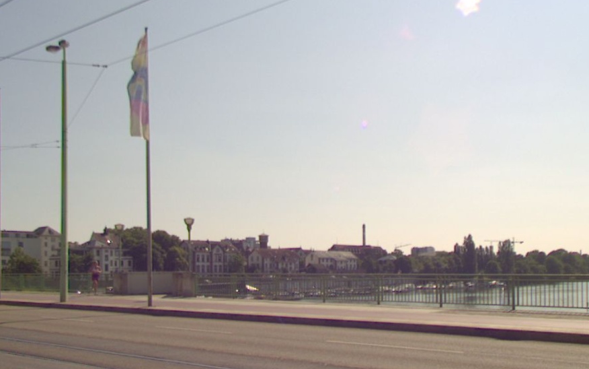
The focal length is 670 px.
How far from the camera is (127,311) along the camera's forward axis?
2382cm

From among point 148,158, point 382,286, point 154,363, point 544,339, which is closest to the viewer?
point 154,363

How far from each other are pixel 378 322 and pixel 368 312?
364 centimetres

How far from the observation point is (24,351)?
11.5 m

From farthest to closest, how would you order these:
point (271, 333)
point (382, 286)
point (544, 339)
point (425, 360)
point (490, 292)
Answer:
point (382, 286)
point (490, 292)
point (271, 333)
point (544, 339)
point (425, 360)

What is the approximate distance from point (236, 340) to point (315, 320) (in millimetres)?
4399

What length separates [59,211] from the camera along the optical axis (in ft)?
92.6

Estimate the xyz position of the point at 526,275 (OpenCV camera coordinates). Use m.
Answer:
(6.86, 2.61, 19.63)

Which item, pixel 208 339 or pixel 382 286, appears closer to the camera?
pixel 208 339

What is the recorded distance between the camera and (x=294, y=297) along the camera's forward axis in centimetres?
2553

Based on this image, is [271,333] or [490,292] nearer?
[271,333]

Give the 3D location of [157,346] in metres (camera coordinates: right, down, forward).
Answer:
(-2.43, 2.80, 11.73)

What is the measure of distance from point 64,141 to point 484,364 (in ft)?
75.5

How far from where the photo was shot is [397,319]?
17.6 metres

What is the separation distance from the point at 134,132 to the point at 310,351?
14.1 metres

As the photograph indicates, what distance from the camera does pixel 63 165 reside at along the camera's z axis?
28.6 metres

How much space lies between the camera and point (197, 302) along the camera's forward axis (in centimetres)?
2731

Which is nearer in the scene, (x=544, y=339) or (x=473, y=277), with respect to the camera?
(x=544, y=339)

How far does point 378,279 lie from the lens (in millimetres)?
23074

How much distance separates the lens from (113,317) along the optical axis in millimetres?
22804

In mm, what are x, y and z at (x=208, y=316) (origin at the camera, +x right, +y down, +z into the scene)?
(-2693, 4047, 20840)

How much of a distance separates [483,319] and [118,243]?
2109cm

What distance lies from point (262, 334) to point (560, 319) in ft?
25.1
